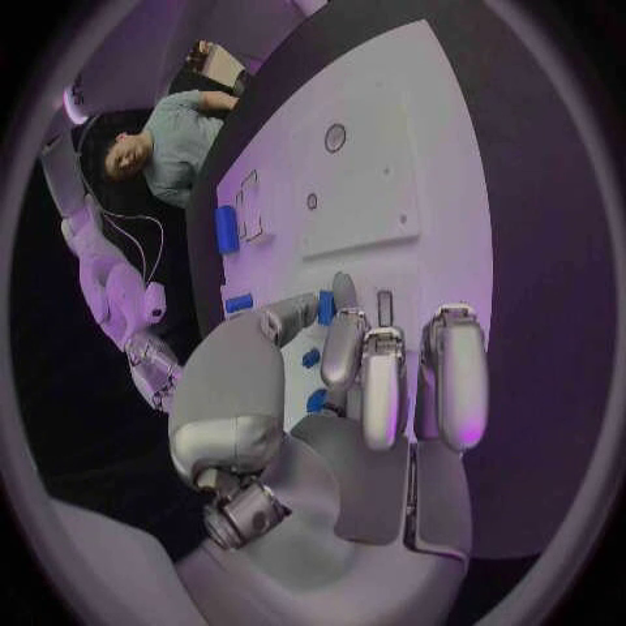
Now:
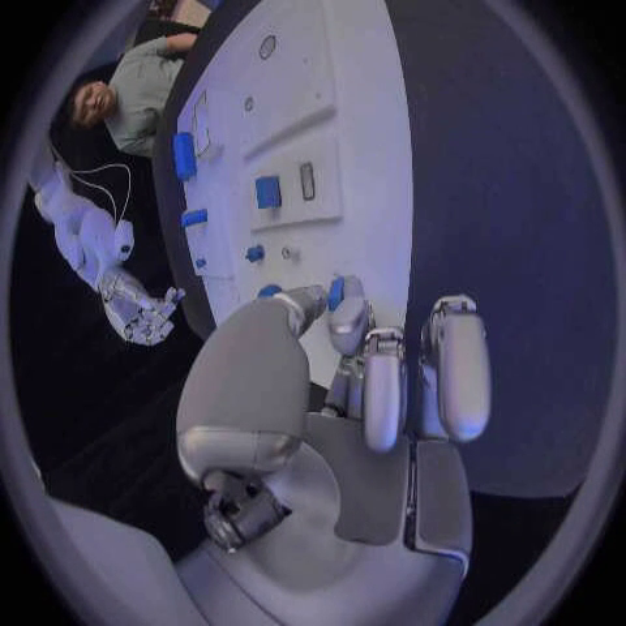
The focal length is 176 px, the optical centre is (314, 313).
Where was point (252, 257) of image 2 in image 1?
[308, 363]
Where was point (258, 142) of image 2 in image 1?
[324, 249]
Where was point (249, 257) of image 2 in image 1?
[306, 363]
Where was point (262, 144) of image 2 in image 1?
[329, 252]
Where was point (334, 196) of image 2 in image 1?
[412, 329]
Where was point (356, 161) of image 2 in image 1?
[435, 294]
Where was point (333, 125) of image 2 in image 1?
[413, 251]
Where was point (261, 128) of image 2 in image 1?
[328, 233]
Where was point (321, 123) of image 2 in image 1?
[399, 245]
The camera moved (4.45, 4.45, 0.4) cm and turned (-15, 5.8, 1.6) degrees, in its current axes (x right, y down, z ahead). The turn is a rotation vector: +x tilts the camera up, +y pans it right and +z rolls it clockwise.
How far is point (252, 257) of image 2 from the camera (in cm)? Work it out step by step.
Same point in image 1: (308, 363)
Lens distortion: too large to triangulate
Depth ≈ 18.1 cm
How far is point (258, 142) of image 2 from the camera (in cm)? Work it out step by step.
Same point in image 1: (324, 249)
Lens distortion: too large to triangulate
Depth ≈ 13.0 cm
